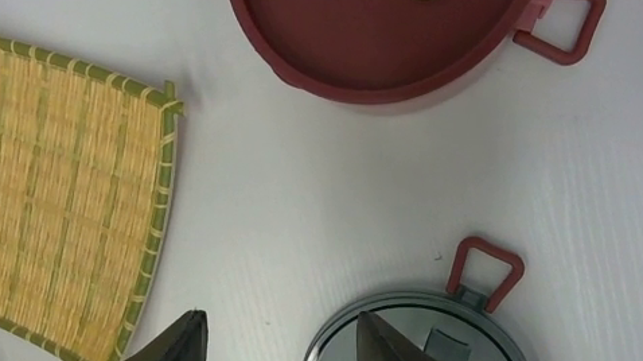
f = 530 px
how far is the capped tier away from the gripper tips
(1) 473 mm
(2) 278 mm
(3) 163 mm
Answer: 3
